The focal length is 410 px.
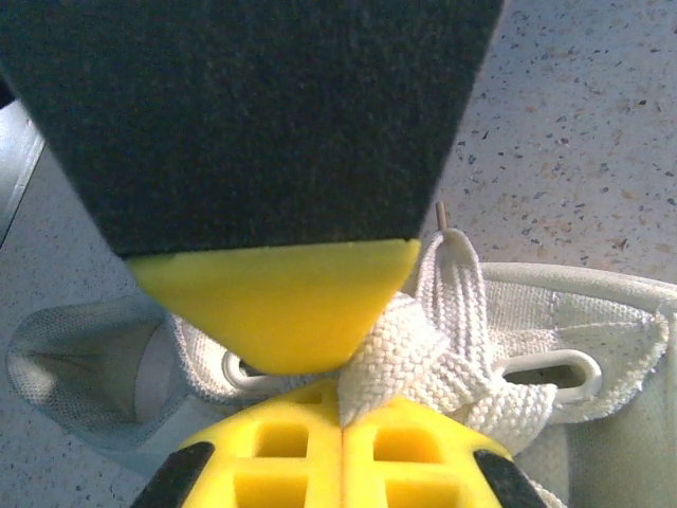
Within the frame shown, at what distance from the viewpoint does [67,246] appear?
34.6 cm

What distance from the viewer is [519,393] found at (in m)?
0.087

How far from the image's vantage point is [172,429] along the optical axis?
10.5cm

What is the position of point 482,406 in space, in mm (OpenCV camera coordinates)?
(31, 33, 87)

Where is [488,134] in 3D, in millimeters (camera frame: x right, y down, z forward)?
(64, -50, 174)

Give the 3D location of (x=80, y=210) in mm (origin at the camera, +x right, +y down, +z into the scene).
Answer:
(-223, -38, 354)

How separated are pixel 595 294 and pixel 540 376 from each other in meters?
0.025

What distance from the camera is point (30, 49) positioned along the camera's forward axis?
0.039 meters

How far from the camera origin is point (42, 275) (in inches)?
13.80

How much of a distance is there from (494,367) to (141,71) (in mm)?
89

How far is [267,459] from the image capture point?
0.060m

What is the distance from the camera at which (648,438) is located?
79 millimetres

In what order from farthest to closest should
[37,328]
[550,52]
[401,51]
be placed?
[550,52] > [37,328] > [401,51]

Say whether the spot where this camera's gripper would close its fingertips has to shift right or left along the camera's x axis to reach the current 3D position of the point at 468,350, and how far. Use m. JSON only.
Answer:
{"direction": "right", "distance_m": 0.028}

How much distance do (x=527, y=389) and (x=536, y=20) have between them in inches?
6.63

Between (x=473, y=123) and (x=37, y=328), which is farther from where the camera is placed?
(x=473, y=123)

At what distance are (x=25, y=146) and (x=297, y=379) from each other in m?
0.517

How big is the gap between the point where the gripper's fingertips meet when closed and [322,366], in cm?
2.4

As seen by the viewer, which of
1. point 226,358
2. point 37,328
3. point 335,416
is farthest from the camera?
point 37,328

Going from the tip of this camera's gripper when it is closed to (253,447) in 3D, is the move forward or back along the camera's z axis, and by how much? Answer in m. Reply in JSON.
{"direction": "back", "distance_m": 0.024}

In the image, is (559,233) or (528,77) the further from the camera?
(528,77)

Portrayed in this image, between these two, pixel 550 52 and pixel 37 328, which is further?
pixel 550 52

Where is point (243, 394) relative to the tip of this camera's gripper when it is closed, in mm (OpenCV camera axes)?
(-23, -2, 2)

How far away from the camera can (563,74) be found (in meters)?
0.165

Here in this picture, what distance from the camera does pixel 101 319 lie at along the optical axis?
5.61 inches
